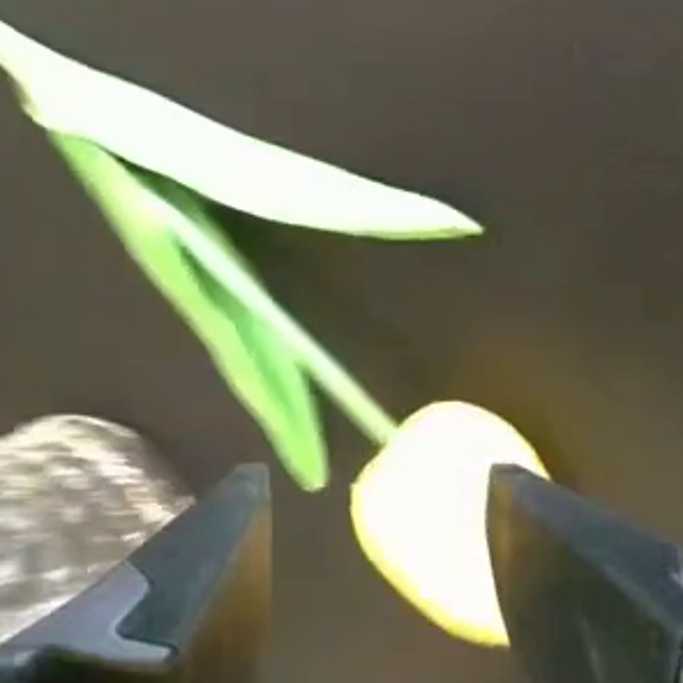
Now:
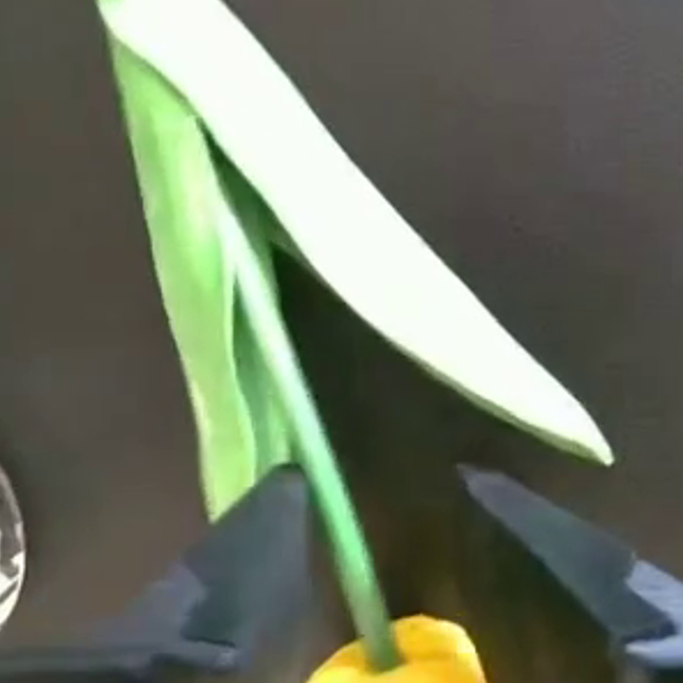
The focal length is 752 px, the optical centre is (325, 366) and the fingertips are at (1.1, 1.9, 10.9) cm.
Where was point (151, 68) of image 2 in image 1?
[70, 135]
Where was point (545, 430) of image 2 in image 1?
[415, 231]
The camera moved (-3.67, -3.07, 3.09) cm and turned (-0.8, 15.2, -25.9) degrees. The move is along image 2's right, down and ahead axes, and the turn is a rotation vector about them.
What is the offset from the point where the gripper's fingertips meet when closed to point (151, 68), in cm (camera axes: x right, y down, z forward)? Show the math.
Same point in image 1: (70, 135)
Lens distortion: small
Corrected for the turn = (70, 135) rotated by (0.8, -15.2, 25.9) degrees = (-21, -50)
Parallax in x = -21 − 151 = -172 px
Pixels from centre = -21 − 325 = -346 px
Depth = (focal length × move right − pixels from centre × move ahead) ÷ parallax = (752 × (-3.67) − (-346) × 3.09) ÷ (-172) = (-2759.84 − (-1069.14)) ÷ (-172) = -1690.7 ÷ (-172) = 9.8 cm
Right of the camera = (x − centre x) × depth ÷ focal length = (151 − 325) × 9.8 ÷ 752 = -2.3 cm
Down from the camera = (y − centre y) × depth ÷ focal length = (68 − 366) × 9.8 ÷ 752 = -3.9 cm
Offset = (right, down, depth) − fingertips = (-2.3, -3.9, 9.8) − (1.1, 1.9, 10.9) = (-3.4, -5.8, -1.1) cm
Would closing now pinch that exact spot? no
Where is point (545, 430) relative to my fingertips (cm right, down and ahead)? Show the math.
Same point in image 1: (415, 231)
Lens distortion: small
Corrected for the turn = (415, 231) rotated by (0.8, -15.2, 25.9) degrees = (273, 230)
Parallax in x = 273 − 545 = -272 px
Pixels from centre = 273 − 325 = -52 px
Depth = (focal length × move right − pixels from centre × move ahead) ÷ parallax = (752 × (-3.67) − (-52) × 3.09) ÷ (-272) = (-2759.84 − (-160.68)) ÷ (-272) = -2599.16 ÷ (-272) = 9.6 cm
Right of the camera = (x − centre x) × depth ÷ focal length = (545 − 325) × 9.6 ÷ 752 = 2.8 cm
Down from the camera = (y − centre y) × depth ÷ focal length = (430 − 366) × 9.6 ÷ 752 = 0.8 cm
Offset = (right, down, depth) − fingertips = (2.8, 0.8, 9.6) − (1.1, 1.9, 10.9) = (1.7, -1.1, -1.3) cm
Would closing now pinch that exact spot? maybe
